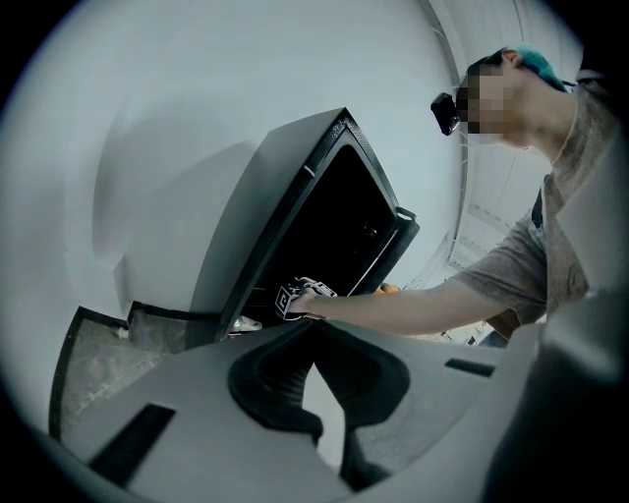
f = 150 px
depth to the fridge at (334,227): 51.9 centimeters
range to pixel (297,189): 19.1 centimeters
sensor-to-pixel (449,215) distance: 216.7 centimeters
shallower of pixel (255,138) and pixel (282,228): pixel (282,228)
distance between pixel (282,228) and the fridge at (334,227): 33.8 centimeters
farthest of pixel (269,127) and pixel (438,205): pixel (438,205)
